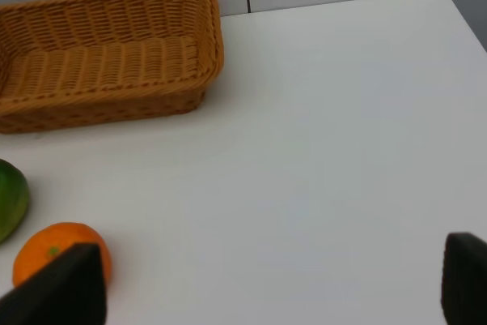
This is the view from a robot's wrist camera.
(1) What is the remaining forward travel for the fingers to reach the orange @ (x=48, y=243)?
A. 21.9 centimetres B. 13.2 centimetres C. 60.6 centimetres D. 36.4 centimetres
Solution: A
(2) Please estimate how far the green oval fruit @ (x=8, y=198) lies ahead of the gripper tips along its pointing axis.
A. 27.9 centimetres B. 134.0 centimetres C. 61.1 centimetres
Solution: A
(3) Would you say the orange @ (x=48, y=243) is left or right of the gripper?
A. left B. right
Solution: A
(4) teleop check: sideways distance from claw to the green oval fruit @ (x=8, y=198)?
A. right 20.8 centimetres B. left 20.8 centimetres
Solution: B
